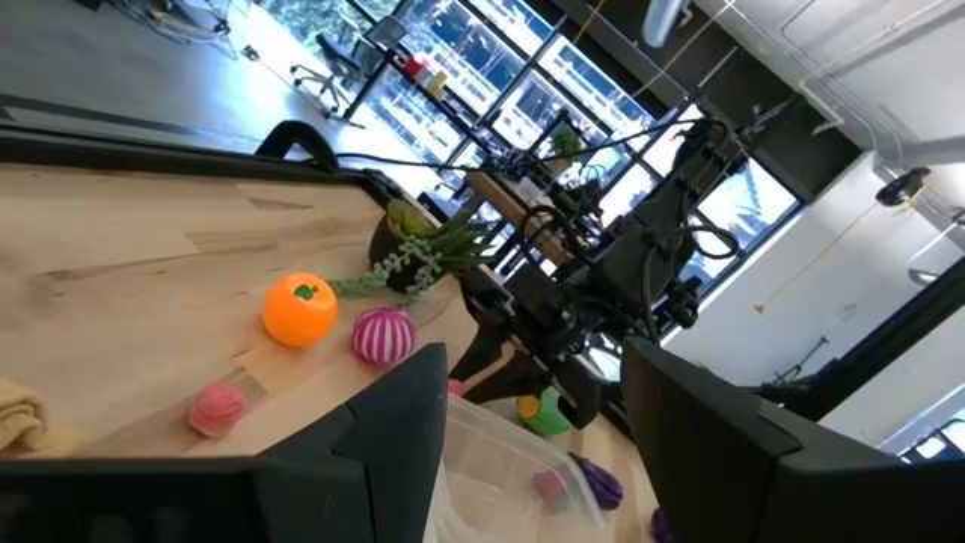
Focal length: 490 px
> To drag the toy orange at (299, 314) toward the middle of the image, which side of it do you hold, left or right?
right
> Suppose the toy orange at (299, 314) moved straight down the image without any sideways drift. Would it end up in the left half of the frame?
yes
